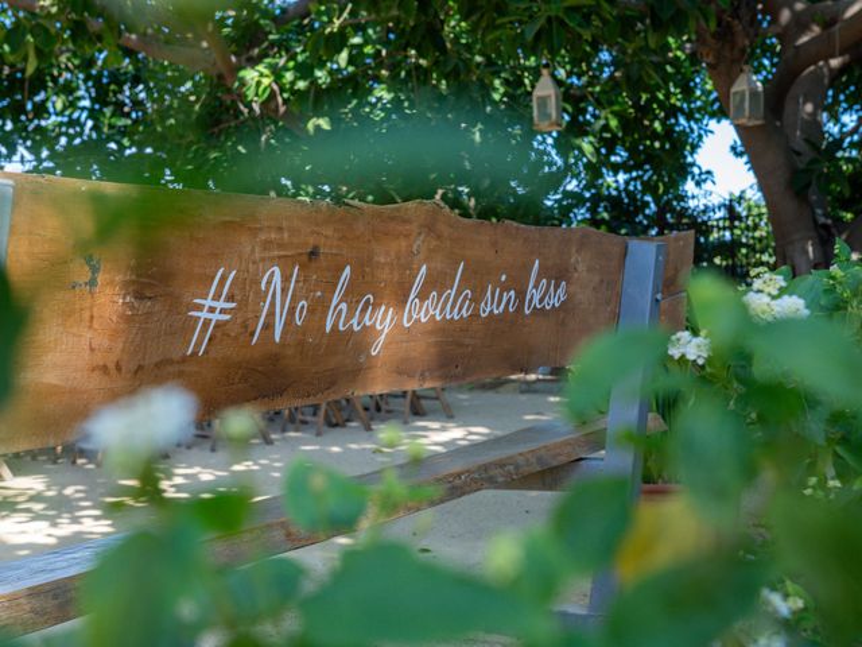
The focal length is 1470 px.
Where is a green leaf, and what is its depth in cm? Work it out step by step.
Pixel: (713, 454)
Edges: (701, 391), (726, 523)
Size in pixels = √((726 − 701)² + (523 − 391)²) = 134 px
True size ≈ 8.6 cm
Distance from the camera = focal length × true size / size in pixels = 1470 × 8.6 / 134 = 94.3 cm
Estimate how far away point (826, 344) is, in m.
0.93
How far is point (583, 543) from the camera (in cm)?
94.6
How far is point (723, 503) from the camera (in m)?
0.94
